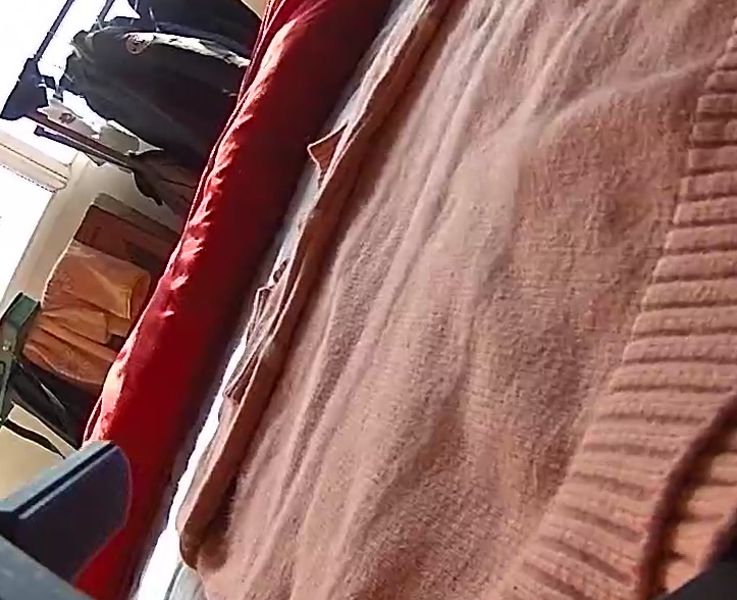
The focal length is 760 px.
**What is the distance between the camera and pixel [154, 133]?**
2.034 m

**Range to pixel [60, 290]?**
1.937 m

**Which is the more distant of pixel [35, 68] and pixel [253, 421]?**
pixel [35, 68]

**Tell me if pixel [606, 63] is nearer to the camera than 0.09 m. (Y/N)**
N

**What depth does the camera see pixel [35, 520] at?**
0.100 m

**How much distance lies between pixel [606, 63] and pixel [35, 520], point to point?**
0.193 m

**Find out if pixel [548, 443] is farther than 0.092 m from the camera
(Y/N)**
Y

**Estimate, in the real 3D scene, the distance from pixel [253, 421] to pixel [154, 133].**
1.783 m

